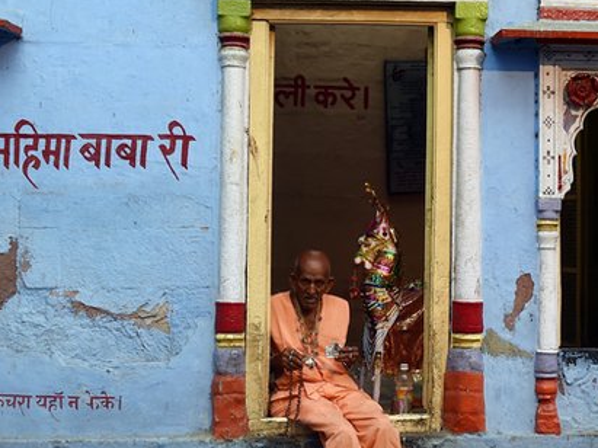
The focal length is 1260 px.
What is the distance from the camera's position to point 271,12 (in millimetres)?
5752

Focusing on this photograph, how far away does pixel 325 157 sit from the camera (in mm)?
9087

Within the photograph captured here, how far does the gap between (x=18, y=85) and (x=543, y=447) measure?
289 centimetres

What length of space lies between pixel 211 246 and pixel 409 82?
3.54 metres

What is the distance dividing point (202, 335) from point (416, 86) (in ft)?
12.1

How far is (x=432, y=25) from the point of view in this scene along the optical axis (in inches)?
228

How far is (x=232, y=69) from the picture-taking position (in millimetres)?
5711

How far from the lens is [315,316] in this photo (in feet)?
19.3

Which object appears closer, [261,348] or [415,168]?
[261,348]

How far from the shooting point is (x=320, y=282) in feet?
19.0

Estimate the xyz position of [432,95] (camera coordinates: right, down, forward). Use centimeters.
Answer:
(62, -59, 578)

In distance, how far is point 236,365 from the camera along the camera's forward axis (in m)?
5.71

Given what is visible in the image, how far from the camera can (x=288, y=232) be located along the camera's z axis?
9126 millimetres

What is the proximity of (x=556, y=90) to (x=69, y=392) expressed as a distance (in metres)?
2.61

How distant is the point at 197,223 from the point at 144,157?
0.38 meters

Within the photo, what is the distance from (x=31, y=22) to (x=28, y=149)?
573 mm

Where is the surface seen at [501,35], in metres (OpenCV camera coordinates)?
(0.91, -0.85, 5.62)

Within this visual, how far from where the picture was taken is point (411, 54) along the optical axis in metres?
8.94

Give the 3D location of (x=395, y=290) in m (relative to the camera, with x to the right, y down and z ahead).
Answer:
(0.46, 0.32, 6.01)

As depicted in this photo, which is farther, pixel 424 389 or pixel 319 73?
pixel 319 73
